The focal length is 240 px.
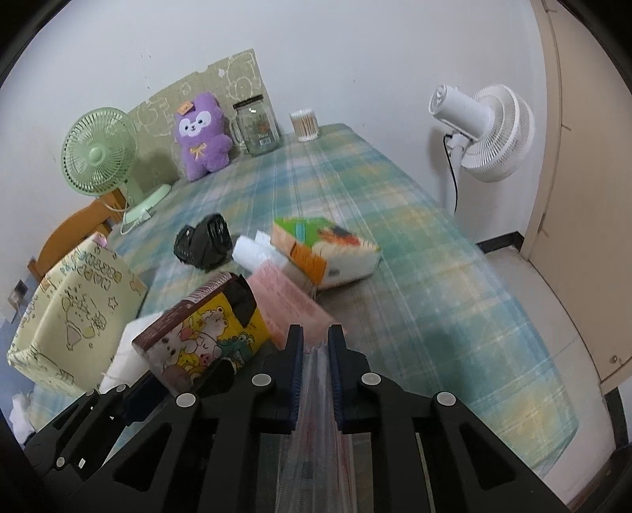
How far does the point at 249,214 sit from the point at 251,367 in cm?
21.1

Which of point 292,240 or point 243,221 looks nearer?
point 292,240

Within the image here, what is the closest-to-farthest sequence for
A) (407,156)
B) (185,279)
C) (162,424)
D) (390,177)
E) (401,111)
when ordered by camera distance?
(162,424), (185,279), (390,177), (401,111), (407,156)

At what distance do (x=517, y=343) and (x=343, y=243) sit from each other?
5.35 inches

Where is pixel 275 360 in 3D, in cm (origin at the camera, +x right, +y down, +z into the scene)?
(-1.5, 3.4, 8.9)

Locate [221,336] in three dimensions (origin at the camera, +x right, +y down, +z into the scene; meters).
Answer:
(-0.049, 0.034, 0.120)

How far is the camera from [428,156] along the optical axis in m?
0.66

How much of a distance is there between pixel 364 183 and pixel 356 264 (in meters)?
0.16

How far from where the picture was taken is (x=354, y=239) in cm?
17.5

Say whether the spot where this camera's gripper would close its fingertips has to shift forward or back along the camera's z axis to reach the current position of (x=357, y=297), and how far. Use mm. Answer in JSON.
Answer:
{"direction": "forward", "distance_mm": 40}

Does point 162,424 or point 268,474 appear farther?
point 268,474

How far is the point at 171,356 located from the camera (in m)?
0.10

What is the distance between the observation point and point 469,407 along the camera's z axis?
0.10 metres

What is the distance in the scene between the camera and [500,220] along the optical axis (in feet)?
2.86

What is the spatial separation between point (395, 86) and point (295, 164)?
42.9 cm

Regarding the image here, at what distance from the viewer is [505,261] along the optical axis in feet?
3.12

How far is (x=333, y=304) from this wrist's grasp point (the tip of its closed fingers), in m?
0.04

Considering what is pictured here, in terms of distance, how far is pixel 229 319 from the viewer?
0.406ft

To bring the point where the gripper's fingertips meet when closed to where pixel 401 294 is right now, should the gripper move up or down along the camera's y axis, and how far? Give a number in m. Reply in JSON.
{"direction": "up", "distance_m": 0.021}

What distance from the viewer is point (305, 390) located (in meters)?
0.11

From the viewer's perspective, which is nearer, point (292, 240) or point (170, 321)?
point (170, 321)

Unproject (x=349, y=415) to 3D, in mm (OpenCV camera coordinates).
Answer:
(11, 44, 65)

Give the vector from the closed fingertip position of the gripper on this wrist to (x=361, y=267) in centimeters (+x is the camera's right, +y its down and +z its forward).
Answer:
(3.2, -4.0, 3.8)

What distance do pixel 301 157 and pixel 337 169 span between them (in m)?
0.11

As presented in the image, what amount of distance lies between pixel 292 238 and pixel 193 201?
0.34m

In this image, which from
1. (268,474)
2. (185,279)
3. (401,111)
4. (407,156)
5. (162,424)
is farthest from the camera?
(407,156)

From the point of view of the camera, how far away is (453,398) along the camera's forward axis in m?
0.06
